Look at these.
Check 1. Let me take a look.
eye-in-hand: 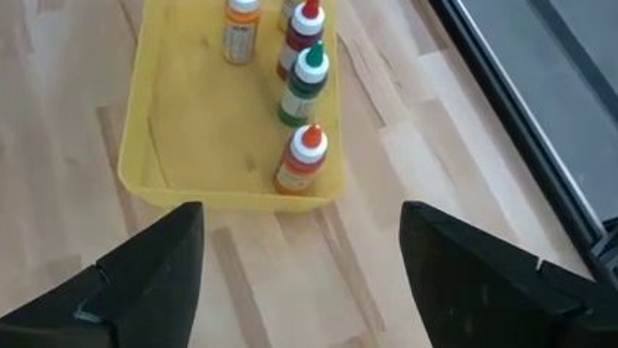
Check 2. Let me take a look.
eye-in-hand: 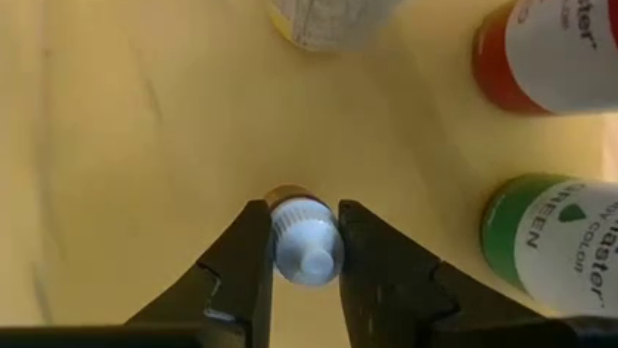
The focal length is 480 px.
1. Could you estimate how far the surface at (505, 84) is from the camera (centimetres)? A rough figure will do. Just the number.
13
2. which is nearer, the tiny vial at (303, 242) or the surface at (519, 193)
tiny vial at (303, 242)
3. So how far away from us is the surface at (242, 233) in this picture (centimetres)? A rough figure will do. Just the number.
9
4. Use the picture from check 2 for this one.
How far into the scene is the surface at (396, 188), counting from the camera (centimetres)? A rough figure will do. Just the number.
15
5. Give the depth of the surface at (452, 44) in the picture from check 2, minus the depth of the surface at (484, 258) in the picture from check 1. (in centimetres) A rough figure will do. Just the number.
6
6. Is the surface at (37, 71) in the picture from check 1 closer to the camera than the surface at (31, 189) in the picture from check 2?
No.
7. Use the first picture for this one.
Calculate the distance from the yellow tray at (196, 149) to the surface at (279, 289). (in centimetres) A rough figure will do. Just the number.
15
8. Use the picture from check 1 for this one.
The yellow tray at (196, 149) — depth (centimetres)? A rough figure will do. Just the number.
46
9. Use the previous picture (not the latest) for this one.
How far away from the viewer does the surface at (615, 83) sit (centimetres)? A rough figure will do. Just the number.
174
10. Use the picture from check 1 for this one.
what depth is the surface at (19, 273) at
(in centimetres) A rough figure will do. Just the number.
39
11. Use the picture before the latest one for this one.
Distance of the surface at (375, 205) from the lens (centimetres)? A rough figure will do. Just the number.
48
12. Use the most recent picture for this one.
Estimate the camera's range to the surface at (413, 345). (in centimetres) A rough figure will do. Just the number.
7
